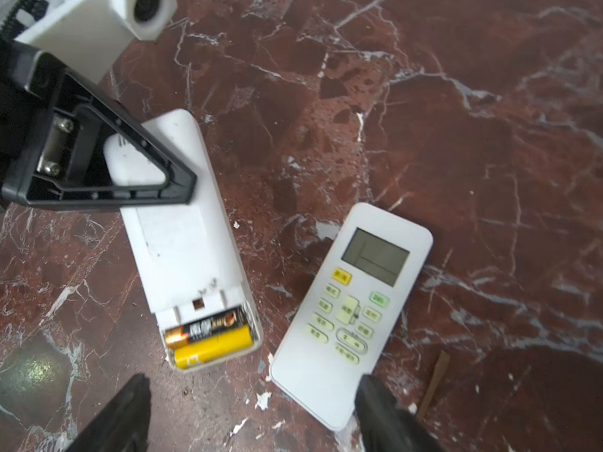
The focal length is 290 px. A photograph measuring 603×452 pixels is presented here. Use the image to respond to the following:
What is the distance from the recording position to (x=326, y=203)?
245mm

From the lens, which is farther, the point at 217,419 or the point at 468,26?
the point at 468,26

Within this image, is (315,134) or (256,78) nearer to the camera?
(315,134)

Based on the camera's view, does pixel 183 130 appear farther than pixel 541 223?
No

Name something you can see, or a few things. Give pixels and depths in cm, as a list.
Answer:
- face-down remote (187,246): 14.4 cm
- face-up remote (350,314): 19.8 cm
- yellow battery (215,349): 14.6 cm
- black battery (208,322): 14.6 cm

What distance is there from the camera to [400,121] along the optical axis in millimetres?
258

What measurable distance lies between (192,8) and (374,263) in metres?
0.39

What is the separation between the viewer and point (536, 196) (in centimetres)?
22.3

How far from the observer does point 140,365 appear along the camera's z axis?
22.6cm

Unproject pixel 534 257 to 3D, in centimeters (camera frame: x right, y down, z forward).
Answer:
(13.9, 1.8, 21.1)

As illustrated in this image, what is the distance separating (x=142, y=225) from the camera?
0.466 ft

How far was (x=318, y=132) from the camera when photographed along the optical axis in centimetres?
26.9

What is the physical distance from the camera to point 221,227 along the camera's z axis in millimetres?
149

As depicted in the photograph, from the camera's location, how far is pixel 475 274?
0.699 feet

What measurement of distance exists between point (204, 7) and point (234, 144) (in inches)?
8.61

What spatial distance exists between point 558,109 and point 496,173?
0.197ft

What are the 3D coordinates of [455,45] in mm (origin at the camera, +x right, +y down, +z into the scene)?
(125, -143, 272)

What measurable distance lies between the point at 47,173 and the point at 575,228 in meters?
0.30
